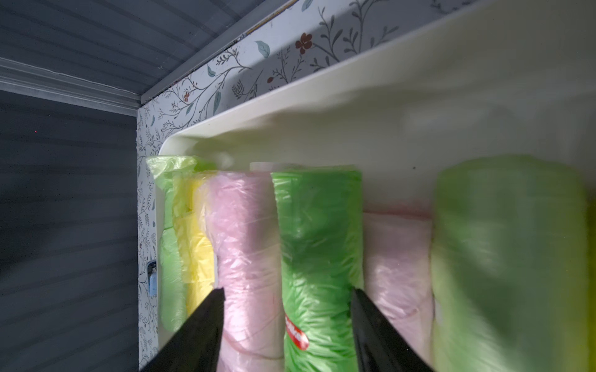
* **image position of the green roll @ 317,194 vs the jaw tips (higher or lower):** higher
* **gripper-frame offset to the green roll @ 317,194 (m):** right: 0.012, up: 0.044 and forward: 0.015
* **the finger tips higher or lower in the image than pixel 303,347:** higher
